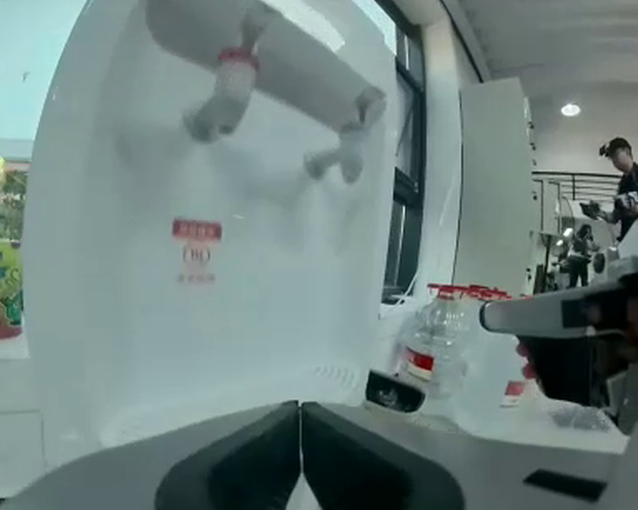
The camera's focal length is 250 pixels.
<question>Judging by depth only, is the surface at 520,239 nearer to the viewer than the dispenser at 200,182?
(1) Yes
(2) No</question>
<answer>2</answer>
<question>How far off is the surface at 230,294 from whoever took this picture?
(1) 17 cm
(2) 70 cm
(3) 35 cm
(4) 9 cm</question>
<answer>1</answer>
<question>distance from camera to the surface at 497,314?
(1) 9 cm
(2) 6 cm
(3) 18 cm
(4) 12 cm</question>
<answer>3</answer>
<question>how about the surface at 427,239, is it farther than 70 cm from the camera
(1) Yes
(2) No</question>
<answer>1</answer>
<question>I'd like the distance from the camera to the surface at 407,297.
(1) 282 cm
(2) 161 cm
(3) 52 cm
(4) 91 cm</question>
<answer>2</answer>
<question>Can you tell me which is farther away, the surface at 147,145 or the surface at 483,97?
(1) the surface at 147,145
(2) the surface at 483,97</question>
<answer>2</answer>
